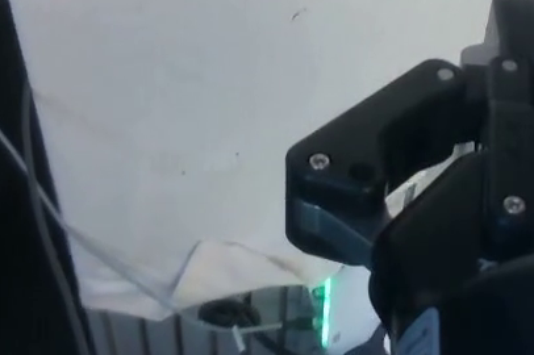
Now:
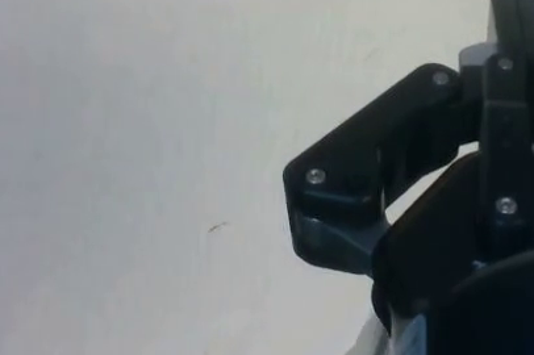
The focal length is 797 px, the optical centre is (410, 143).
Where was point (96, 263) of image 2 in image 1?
[200, 52]
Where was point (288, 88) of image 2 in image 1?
out of view
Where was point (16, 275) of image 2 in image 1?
[136, 65]
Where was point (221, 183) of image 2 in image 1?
out of view
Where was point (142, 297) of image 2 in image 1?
[245, 81]
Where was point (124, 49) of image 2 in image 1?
out of view
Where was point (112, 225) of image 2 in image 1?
[207, 16]
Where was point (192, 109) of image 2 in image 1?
out of view
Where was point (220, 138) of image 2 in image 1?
out of view
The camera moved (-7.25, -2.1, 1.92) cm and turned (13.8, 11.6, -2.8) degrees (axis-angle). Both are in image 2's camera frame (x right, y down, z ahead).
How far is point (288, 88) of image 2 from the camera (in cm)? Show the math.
Match in image 1: out of view, so can't triangulate
Depth by eye ≈ 55.2 cm
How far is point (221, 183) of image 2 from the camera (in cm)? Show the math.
Match in image 1: out of view, so can't triangulate
Depth by eye ≈ 58.2 cm
